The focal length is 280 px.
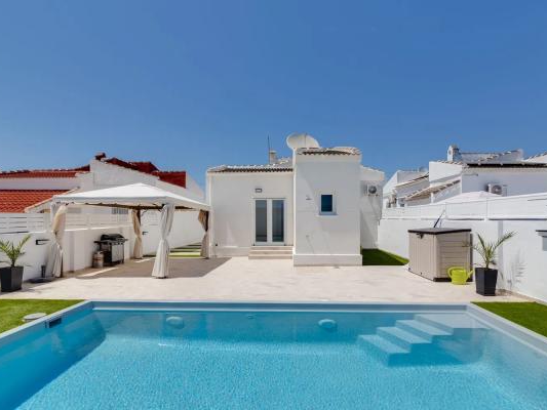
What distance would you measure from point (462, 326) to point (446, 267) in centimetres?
421

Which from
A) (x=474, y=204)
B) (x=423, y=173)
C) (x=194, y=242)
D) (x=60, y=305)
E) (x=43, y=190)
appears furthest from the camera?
(x=423, y=173)

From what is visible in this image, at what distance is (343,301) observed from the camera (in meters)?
7.87

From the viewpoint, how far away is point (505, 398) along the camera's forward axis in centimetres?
434

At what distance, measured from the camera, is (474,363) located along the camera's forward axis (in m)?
5.38

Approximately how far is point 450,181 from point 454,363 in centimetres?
2050

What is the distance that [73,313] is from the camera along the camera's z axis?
24.3ft

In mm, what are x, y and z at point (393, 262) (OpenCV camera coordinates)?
(6569, 3174, 15090)

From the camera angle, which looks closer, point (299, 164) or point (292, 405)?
point (292, 405)

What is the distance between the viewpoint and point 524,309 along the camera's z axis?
23.4 ft

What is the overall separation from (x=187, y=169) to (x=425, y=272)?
28.7 m

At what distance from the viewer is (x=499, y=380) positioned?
4.79m

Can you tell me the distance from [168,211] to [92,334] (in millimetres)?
5913

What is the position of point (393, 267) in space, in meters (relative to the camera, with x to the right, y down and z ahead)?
(5.98, 3.10, 13.75)

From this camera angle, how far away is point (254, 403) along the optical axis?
14.2ft

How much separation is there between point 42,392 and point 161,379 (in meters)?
1.84

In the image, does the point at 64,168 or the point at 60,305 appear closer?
the point at 60,305

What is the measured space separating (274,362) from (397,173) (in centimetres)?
4019

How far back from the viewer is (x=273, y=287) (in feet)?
32.1

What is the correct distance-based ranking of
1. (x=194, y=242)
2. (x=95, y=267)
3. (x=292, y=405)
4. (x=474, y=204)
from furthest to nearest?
(x=194, y=242), (x=95, y=267), (x=474, y=204), (x=292, y=405)

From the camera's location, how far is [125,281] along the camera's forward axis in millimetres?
10879

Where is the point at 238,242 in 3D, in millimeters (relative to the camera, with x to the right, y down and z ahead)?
(-2231, 2391, 17717)

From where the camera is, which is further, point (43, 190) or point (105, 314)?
point (43, 190)
